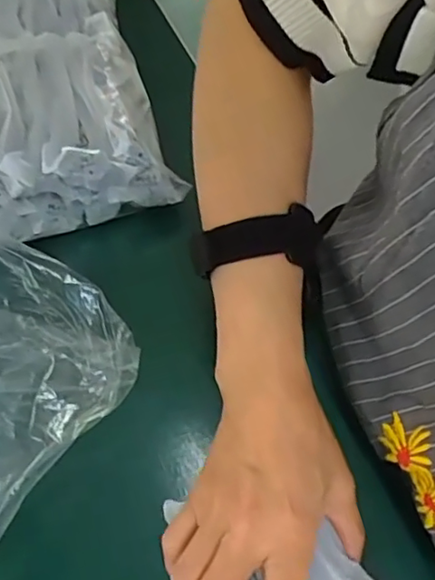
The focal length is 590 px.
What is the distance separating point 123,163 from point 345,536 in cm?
27.6

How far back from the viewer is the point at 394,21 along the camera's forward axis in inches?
9.89

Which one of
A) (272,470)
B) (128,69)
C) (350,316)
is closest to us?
(272,470)

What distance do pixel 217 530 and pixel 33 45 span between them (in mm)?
368

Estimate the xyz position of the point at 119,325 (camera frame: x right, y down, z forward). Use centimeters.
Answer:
(-5.7, 2.2, 33.9)

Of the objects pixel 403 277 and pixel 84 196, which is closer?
pixel 403 277

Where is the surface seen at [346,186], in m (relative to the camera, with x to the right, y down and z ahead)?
(0.104, -0.082, 0.480)

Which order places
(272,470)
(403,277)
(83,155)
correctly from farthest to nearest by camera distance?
1. (83,155)
2. (272,470)
3. (403,277)

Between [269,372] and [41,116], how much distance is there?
9.87 inches

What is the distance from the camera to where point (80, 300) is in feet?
1.095

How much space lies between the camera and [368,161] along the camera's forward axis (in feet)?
1.546

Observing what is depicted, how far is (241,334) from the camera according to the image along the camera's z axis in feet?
1.031

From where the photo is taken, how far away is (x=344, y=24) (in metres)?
0.267

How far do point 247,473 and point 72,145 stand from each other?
0.251 m

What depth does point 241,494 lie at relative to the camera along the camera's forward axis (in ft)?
0.964

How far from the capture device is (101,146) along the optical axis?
0.407 metres

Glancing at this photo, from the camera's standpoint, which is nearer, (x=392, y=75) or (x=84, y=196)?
(x=392, y=75)

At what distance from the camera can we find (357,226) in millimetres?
336

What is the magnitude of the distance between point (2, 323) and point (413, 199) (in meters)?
0.231

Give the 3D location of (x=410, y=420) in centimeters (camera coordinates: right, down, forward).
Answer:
(9.9, 6.8, 29.9)

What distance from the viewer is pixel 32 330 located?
1.116 feet

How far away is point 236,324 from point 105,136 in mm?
177

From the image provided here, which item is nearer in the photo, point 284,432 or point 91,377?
point 284,432
